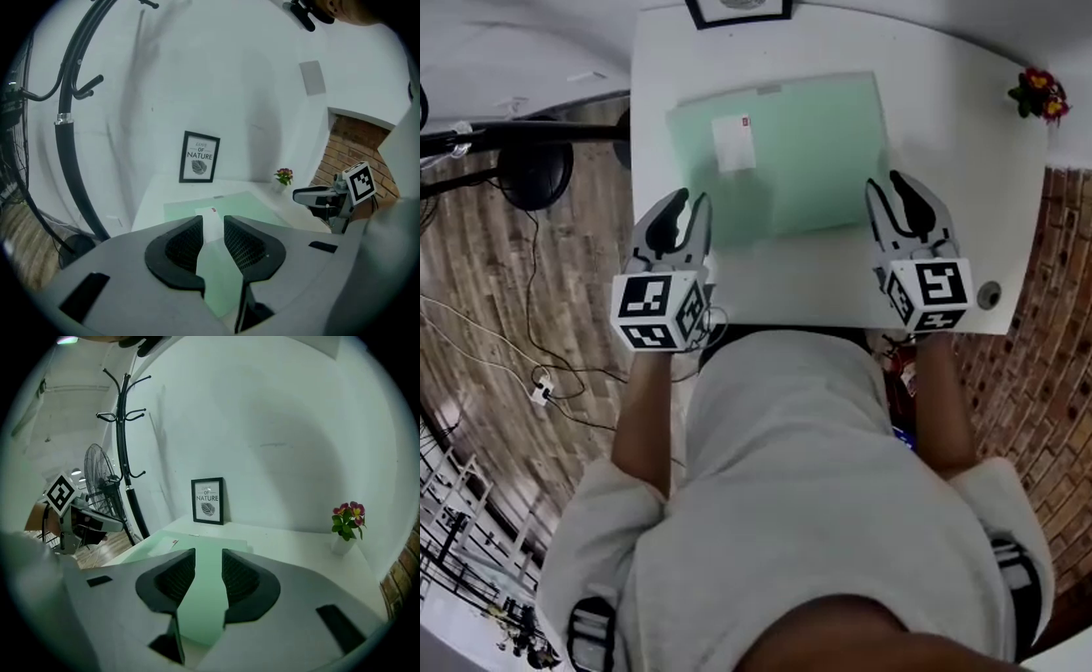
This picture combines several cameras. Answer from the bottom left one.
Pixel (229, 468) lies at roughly 0.37 meters from the camera.
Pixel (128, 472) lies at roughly 0.44 meters from the camera.
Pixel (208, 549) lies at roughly 0.25 meters from the camera.
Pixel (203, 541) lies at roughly 0.28 meters from the camera.
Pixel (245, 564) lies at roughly 0.07 meters from the camera.
